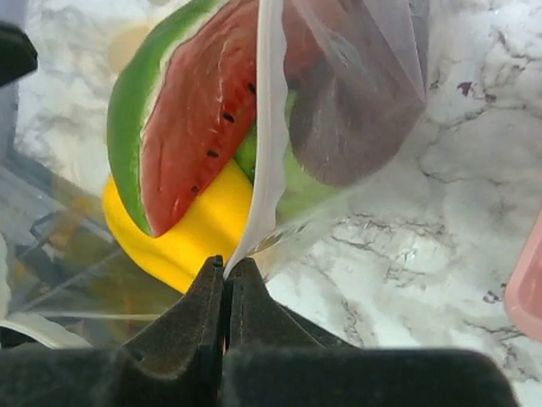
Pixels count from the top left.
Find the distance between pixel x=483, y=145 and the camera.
Pixel x=483, y=145 sits 0.308 meters from the camera.
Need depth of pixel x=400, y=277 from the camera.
Pixel x=400, y=277 appears at a camera distance of 0.347 meters.
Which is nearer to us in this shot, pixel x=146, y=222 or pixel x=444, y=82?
Of pixel x=146, y=222 and pixel x=444, y=82, the camera is closer to pixel x=146, y=222.
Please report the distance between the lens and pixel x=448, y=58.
As far as I can tell, pixel x=448, y=58 is 0.313 meters from the camera.
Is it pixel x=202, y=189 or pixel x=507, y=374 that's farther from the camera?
Seen from the camera, of pixel x=202, y=189 and pixel x=507, y=374 the further one is pixel x=507, y=374.
